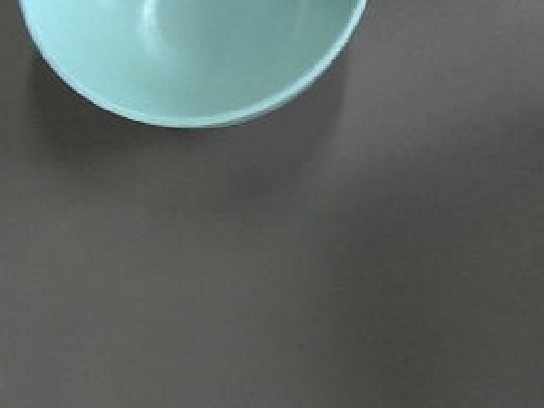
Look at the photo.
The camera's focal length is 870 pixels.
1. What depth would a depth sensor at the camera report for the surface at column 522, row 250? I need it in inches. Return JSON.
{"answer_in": 13.6}
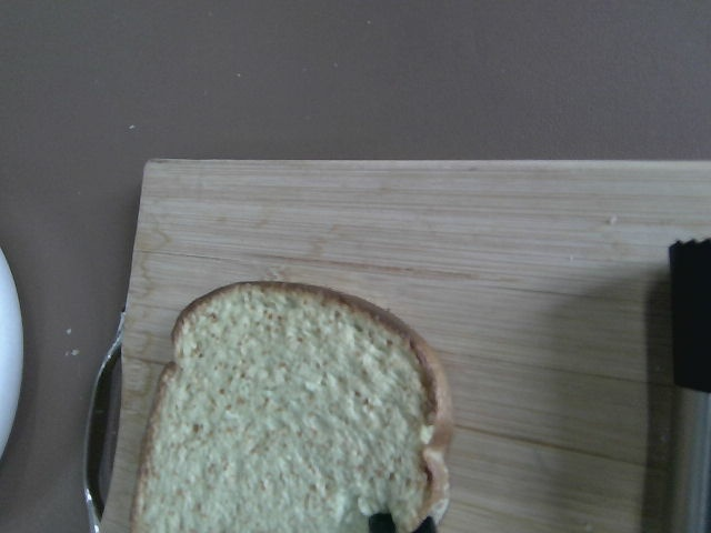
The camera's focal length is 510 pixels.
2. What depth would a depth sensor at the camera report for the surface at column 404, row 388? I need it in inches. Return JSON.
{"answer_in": 5.5}
